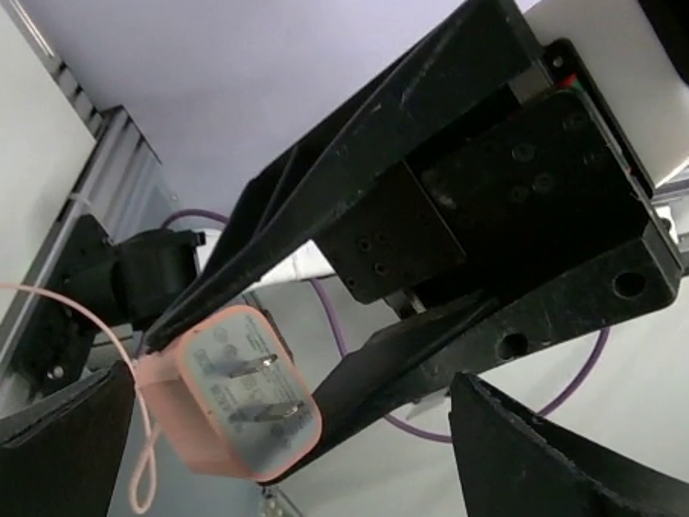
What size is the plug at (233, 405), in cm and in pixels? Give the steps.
Real span ≈ 4.2 cm
Endpoints: (188, 331), (276, 476)
Apparent span = √((276 − 188)² + (476 − 331)²) = 170 px
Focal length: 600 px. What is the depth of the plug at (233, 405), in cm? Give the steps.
Depth = focal length × real span / apparent span = 600 × 4.2 / 170 = 14.8 cm
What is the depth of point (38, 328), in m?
0.52
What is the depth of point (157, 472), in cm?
66.5
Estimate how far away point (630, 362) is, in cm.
119.8
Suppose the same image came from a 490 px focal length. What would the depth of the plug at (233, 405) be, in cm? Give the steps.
Depth = focal length × real span / apparent span = 490 × 4.2 / 170 = 12.1 cm
